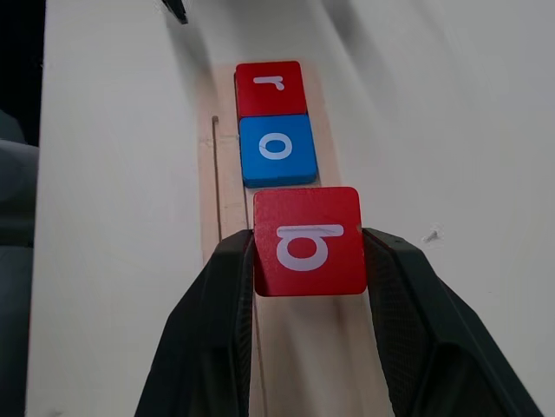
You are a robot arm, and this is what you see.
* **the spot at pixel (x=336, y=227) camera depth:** 9.6 centimetres
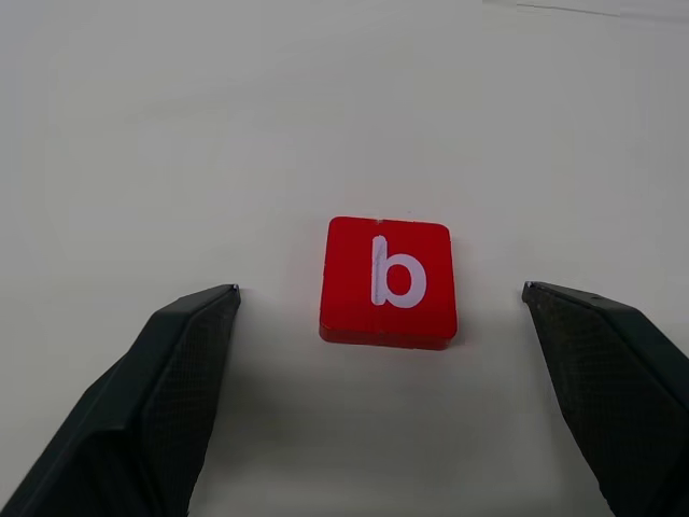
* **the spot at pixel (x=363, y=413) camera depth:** 9.3 centimetres
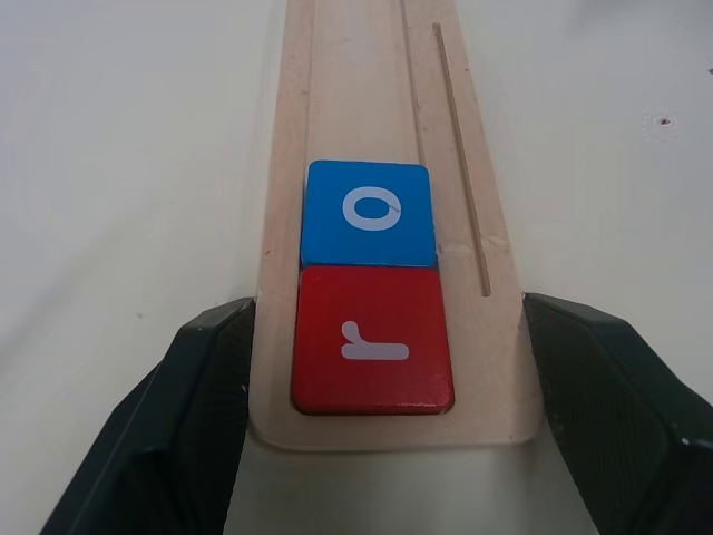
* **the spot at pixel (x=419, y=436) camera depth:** 8.6 centimetres
